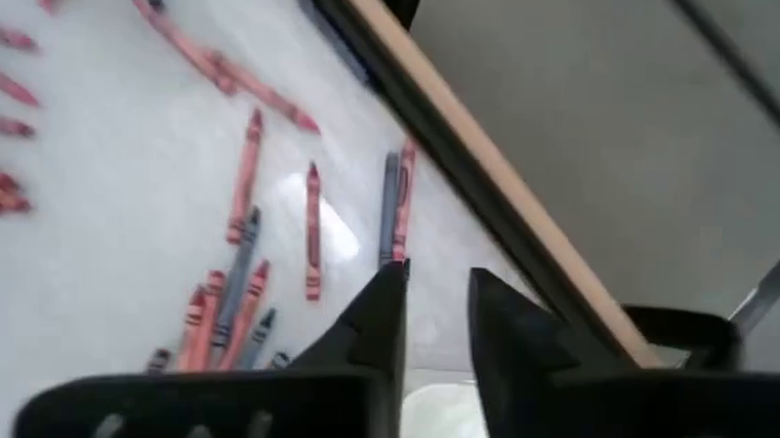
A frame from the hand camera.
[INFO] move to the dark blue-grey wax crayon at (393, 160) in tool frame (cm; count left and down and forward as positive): 1.2, 2.0, 20.5
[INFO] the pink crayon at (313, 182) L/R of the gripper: left
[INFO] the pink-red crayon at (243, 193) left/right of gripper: left
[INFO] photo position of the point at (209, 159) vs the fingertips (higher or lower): higher
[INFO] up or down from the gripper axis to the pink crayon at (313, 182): down
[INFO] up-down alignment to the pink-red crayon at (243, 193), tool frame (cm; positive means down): 3.5
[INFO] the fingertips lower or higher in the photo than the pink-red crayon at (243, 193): lower
